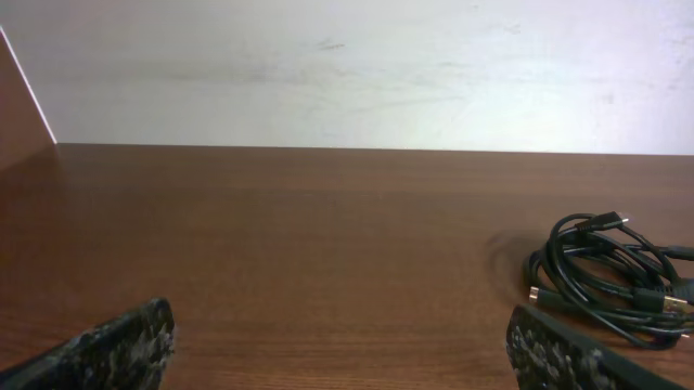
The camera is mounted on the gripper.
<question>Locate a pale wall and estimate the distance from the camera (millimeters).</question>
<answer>x=347, y=65, 564 millimeters</answer>
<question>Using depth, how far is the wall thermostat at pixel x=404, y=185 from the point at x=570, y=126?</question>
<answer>I don't see a wall thermostat.</answer>
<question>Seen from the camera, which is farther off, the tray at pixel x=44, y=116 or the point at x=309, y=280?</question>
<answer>I don't see the tray anywhere in the frame.</answer>
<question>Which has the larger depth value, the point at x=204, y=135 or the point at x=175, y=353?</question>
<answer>the point at x=204, y=135</answer>
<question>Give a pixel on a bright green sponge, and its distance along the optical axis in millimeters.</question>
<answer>I don't see any bright green sponge in this image.</answer>
